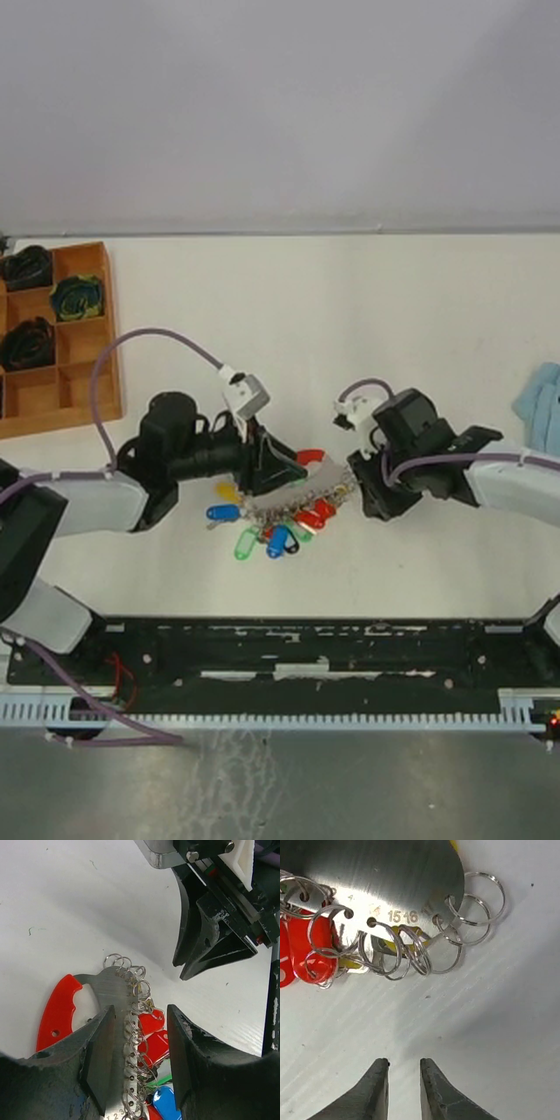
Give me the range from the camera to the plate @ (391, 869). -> 13.4 cm.
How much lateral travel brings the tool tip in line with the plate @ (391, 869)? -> 0.5 cm to the left.
